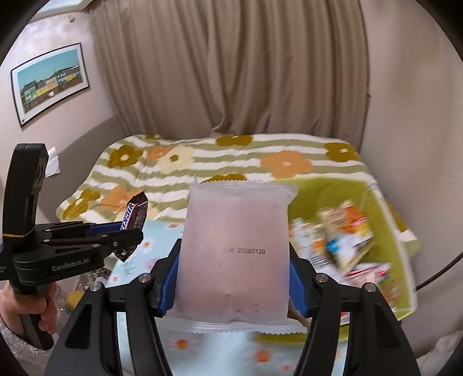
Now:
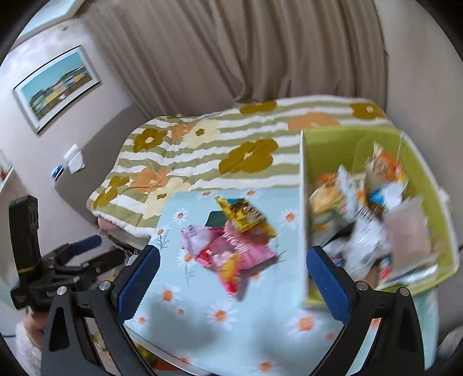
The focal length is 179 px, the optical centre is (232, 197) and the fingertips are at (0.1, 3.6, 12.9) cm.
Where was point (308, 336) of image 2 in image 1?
[266, 366]
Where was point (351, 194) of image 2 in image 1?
[308, 243]
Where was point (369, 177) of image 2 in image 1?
[327, 227]
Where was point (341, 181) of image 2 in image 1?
[297, 231]
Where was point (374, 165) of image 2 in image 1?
[331, 214]
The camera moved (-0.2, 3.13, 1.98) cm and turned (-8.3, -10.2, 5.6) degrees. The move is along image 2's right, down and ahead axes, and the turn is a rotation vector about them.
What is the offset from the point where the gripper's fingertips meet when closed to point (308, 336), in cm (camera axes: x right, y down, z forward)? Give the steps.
Same point in image 1: (266, 366)
Lens distortion: too large to triangulate
Depth by eye ~ 21.2 cm
Right of the camera ~ 13.0 cm
Down from the camera ~ 23.5 cm
From the fingertips = (right, down, depth) - fingertips = (13.0, 23.5, 21.2) - (0.1, 3.6, 12.9) = (12.9, 19.9, 8.3) cm
Would the fingertips close on that exact spot? no
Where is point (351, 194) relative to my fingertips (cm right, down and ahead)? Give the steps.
Same point in image 1: (308, 243)
Lens distortion: too large to triangulate
Depth by eye ~ 20.0 cm
Right of the camera ~ 16.0 cm
Down from the camera ~ -0.3 cm
From the fingertips = (right, down, depth) - fingertips = (16.0, -0.3, 20.0) - (0.1, 3.6, 12.9) = (15.9, -3.9, 7.1) cm
Would the fingertips close on that exact spot? no
